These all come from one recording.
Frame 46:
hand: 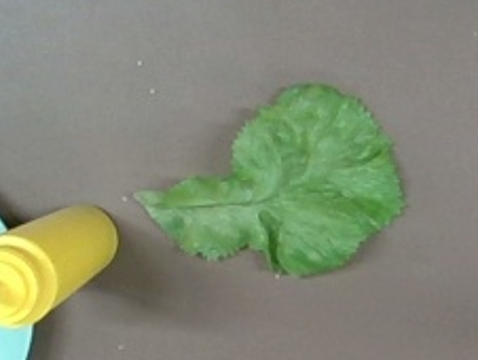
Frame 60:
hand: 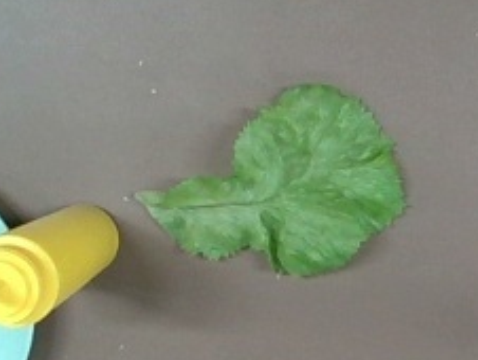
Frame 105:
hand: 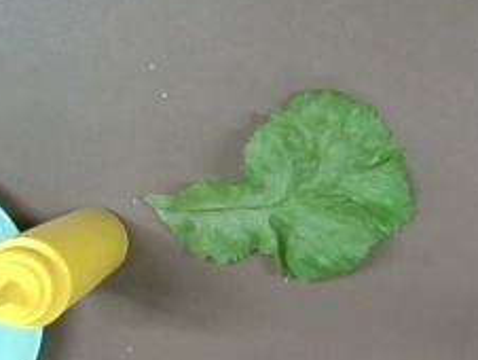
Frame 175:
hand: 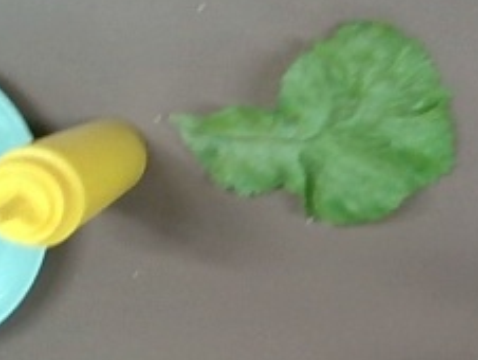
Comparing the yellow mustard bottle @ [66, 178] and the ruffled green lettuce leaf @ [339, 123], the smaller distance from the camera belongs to the yellow mustard bottle.
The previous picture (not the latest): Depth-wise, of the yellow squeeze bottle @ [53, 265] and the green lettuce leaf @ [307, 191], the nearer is the yellow squeeze bottle.
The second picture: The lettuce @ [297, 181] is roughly one hundred forty-seven millimetres across.
